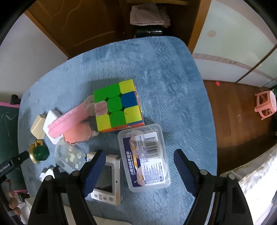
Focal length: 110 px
Give me the depth of the colour cube at (118, 107).
(1) 5.7 cm
(2) 25.8 cm
(3) 12.1 cm
3
Find the distance between the screen at (107, 182) and the camera.
(1) 19.5 cm
(2) 27.5 cm
(3) 13.9 cm
(4) 9.9 cm
3
Camera-wise, the pink brush at (69, 121) or the spot at pixel (223, 164), which is closer?
(1) the spot at pixel (223, 164)
(2) the pink brush at (69, 121)
2
